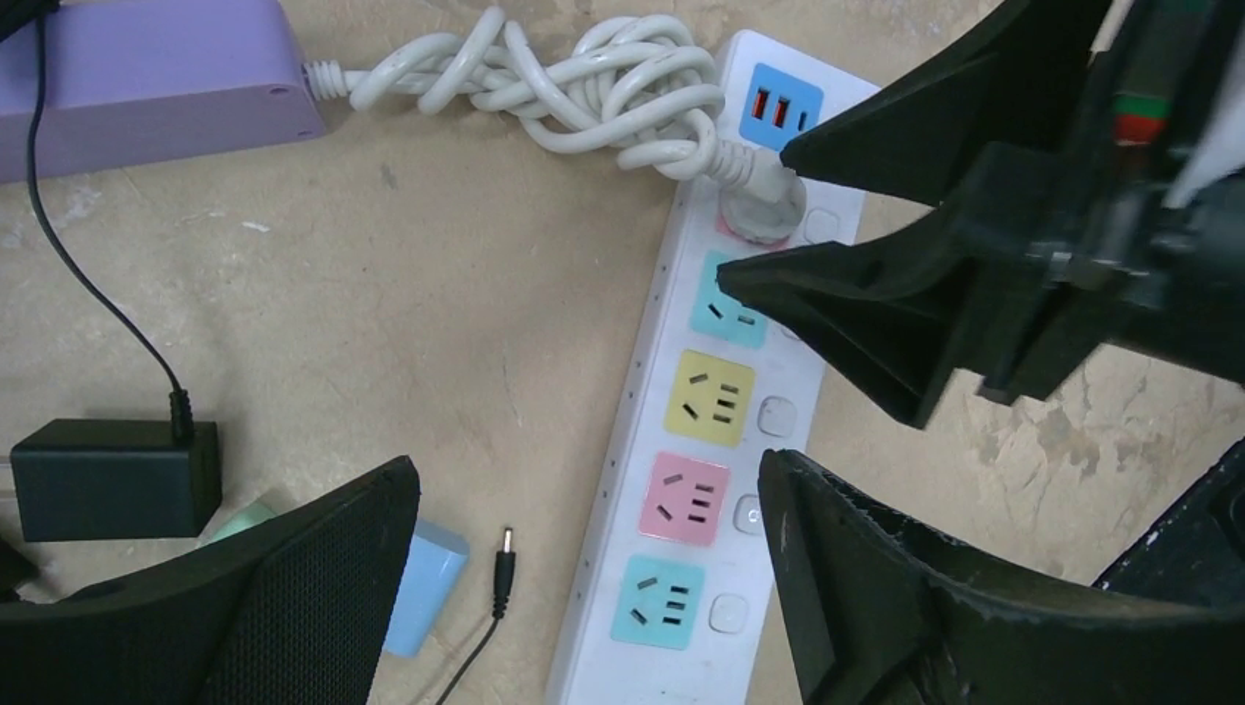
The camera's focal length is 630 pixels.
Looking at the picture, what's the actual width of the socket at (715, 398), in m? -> ~0.034 meters
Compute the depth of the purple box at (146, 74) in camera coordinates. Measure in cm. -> ~19.1 centimeters
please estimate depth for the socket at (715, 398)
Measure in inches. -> ~10.1 inches
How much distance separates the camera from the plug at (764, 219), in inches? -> ~9.9 inches
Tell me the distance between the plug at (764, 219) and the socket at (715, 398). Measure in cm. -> ~7.4 centimeters
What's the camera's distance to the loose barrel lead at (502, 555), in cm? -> ~26.0 centimeters
